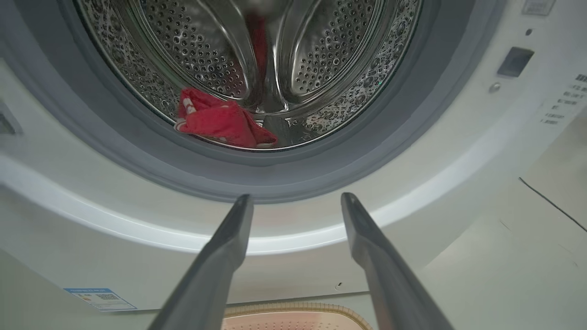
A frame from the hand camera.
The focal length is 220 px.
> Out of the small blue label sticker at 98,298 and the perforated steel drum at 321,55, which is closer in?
The small blue label sticker
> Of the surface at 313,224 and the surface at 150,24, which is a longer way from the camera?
The surface at 150,24
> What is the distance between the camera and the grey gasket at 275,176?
23.9 cm
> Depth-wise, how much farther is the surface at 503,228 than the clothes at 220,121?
42.0 cm
